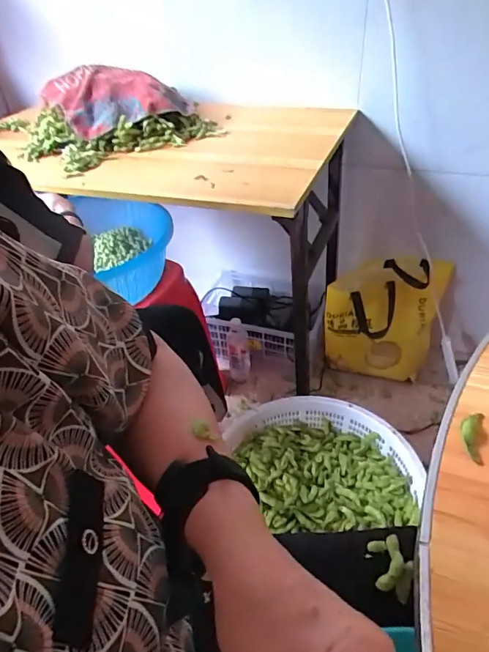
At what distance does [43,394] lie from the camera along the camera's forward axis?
9.22 inches

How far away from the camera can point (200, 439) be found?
0.30 m

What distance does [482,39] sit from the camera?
3.655 ft

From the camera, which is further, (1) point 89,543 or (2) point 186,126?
(2) point 186,126

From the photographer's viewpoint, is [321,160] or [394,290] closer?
[321,160]

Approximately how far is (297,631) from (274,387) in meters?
1.23

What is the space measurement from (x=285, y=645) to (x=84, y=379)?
17.1 cm

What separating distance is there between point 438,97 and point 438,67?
0.417 feet

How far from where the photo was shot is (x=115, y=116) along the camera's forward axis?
947 mm

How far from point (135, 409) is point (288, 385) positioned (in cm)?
112.5

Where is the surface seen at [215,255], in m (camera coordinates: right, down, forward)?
(-0.101, -0.246, 1.556)

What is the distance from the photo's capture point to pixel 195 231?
1552 mm

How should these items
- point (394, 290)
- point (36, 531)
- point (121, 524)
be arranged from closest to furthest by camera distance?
point (36, 531)
point (121, 524)
point (394, 290)

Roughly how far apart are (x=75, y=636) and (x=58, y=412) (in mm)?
107

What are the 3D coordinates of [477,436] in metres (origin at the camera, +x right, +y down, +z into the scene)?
(0.194, 0.092, 0.371)

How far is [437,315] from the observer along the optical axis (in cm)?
133.0

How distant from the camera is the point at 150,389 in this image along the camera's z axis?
1.092 ft

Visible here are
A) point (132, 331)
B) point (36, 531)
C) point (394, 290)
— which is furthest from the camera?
point (394, 290)

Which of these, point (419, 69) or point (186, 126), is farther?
point (419, 69)

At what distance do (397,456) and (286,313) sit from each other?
696 millimetres

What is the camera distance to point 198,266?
159.0 centimetres

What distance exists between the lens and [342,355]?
1.37 meters

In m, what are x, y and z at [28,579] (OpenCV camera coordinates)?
(-0.094, 0.110, 0.195)
